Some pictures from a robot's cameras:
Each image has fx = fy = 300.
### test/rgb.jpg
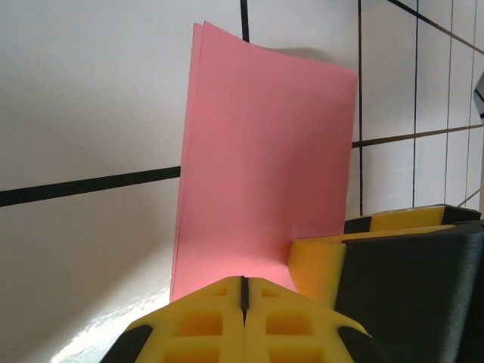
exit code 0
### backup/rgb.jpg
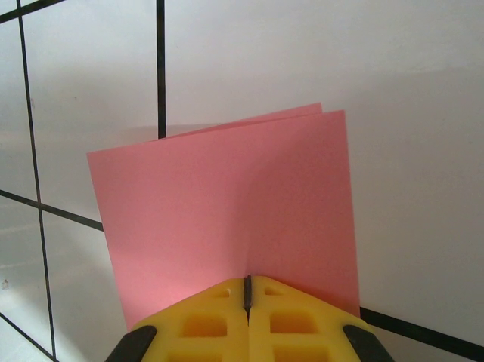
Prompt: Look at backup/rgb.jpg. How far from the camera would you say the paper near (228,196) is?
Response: I'd say 9.3 cm.

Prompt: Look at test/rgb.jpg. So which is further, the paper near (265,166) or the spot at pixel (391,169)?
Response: Farther: the spot at pixel (391,169)

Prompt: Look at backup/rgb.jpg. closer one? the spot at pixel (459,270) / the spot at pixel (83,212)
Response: The closer one is the spot at pixel (459,270).

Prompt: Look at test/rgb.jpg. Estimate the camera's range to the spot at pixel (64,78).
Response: Somewhere near 8.3 cm.

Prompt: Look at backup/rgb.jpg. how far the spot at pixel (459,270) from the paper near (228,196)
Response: My estimate is 6.1 cm.

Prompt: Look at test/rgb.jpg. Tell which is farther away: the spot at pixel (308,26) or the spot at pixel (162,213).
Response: The spot at pixel (308,26).

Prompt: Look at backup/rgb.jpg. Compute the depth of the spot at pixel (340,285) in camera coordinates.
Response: About 7.9 cm.

